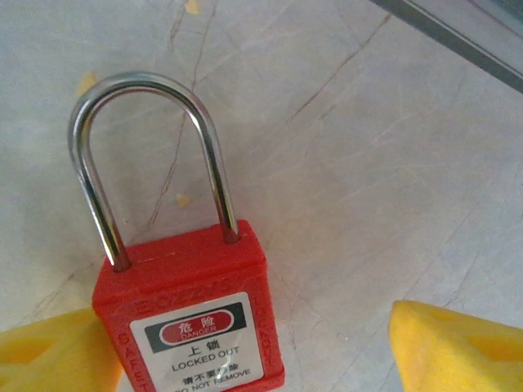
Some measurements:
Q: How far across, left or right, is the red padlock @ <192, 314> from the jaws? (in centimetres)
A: left 1.6 cm
